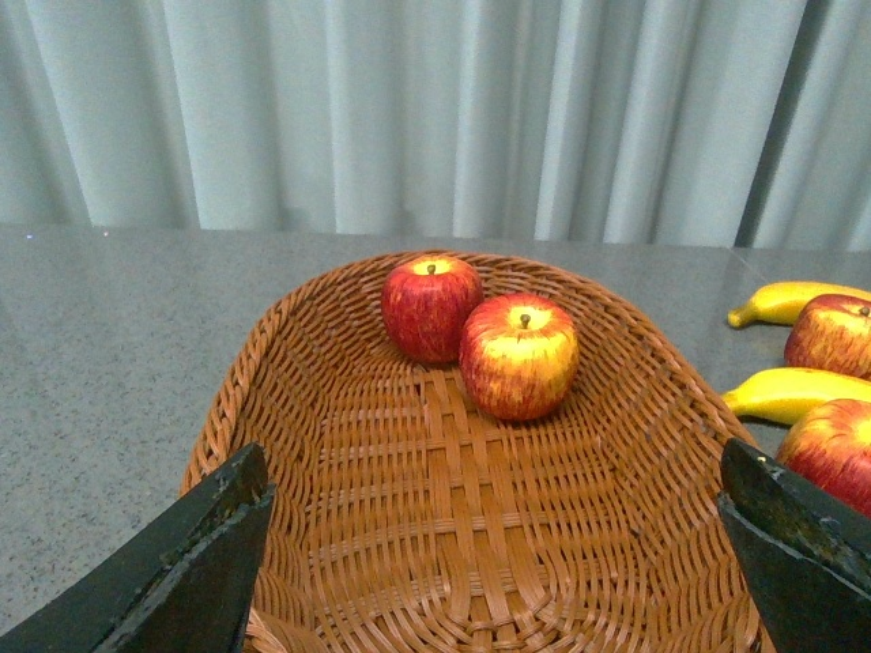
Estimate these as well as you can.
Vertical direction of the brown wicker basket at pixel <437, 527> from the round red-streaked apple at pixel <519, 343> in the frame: down
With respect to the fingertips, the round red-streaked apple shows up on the right side of the frame.
